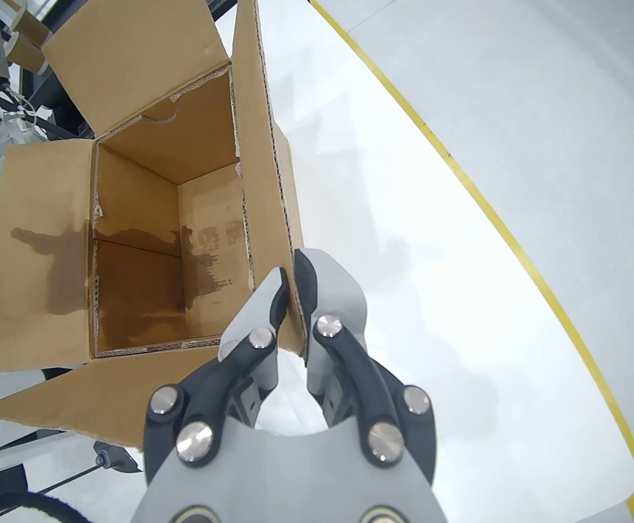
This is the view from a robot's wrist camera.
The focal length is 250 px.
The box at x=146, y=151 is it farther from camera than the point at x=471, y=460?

Yes

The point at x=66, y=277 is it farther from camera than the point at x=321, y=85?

No

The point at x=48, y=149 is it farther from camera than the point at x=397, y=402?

Yes

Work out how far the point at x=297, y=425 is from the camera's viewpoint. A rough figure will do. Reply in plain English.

36 cm.

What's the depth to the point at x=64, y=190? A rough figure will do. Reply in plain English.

Maybe 29 cm.

